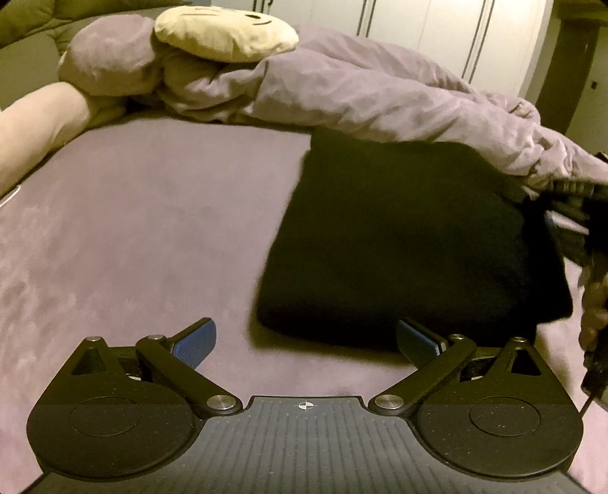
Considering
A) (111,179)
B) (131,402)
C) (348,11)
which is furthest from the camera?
(348,11)

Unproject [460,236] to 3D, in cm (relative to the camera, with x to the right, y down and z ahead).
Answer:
(13.4, -1.2, 21.8)

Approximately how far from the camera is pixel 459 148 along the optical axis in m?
0.346

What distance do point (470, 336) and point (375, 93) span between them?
454 mm

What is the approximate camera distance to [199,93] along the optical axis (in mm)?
445

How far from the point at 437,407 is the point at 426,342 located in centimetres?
5.2

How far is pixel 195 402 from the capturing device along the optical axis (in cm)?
6.0

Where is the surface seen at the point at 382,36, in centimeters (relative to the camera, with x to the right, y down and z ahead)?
(53.7, -147.6, 149.1)

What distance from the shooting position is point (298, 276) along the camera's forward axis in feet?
0.633

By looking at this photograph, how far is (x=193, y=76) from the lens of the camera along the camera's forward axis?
0.439 metres

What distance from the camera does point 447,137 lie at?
0.466 m

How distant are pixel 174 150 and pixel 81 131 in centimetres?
26.7

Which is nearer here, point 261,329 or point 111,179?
point 261,329

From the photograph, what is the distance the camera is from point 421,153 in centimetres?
34.0

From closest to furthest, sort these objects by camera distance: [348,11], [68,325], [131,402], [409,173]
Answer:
[131,402] → [68,325] → [409,173] → [348,11]

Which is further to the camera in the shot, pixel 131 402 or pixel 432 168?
pixel 432 168

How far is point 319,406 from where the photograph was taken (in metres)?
0.061

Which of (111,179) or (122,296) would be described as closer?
(122,296)

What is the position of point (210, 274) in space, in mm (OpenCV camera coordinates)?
(-83, 21, 244)

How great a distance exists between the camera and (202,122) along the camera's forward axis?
1.597 feet

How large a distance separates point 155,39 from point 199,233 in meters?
0.447

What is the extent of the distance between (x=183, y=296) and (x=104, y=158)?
323mm

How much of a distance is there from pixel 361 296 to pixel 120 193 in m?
0.317
